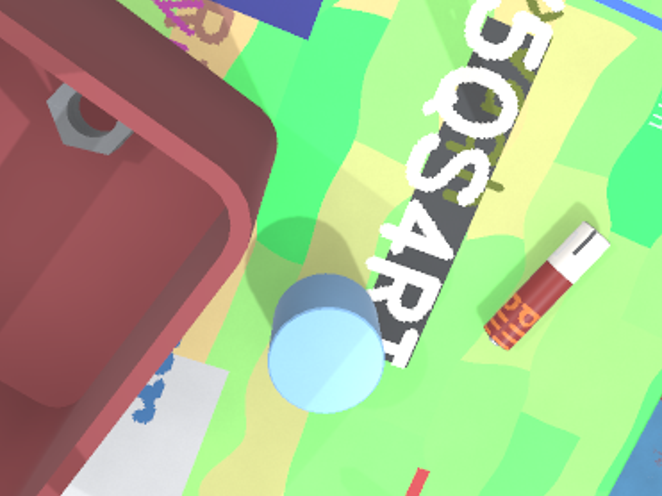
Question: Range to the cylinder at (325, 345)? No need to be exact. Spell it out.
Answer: one hundred ninety-four millimetres

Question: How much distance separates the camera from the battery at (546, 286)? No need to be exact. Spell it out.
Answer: two hundred eight millimetres

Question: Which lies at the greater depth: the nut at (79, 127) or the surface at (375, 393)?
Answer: the surface at (375, 393)

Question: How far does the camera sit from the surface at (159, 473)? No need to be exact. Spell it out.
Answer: two hundred thirty-six millimetres

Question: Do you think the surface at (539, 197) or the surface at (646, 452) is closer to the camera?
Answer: the surface at (539, 197)

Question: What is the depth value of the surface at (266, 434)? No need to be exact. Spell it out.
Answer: two hundred thirty-two millimetres

